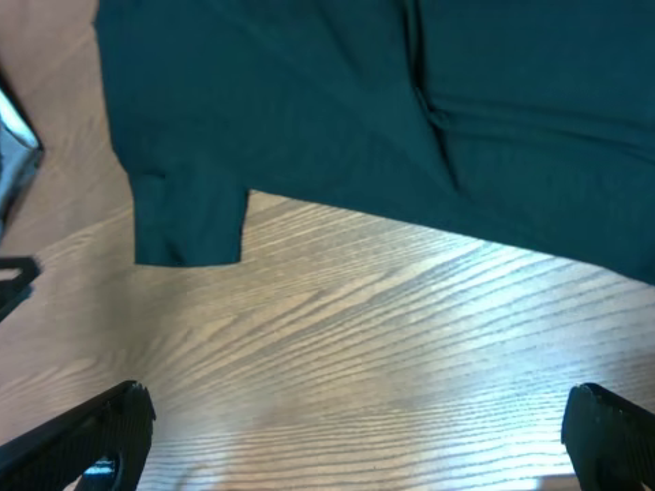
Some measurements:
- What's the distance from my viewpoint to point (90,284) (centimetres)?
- Roughly 59.1 cm
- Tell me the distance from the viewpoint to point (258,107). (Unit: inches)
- Roughly 17.0 in
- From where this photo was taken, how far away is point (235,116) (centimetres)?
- Roughly 44.7 cm
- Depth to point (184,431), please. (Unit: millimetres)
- Roughly 523 mm
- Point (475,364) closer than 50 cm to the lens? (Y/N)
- Y
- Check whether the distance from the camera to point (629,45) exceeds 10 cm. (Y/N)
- Y
